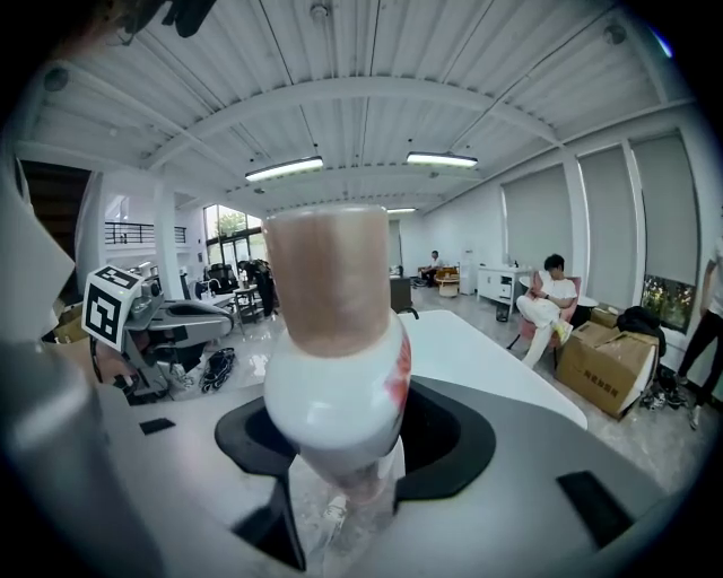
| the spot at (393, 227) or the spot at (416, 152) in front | the spot at (416, 152) |
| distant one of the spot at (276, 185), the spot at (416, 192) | the spot at (416, 192) |
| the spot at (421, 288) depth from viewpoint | 16.5ft |
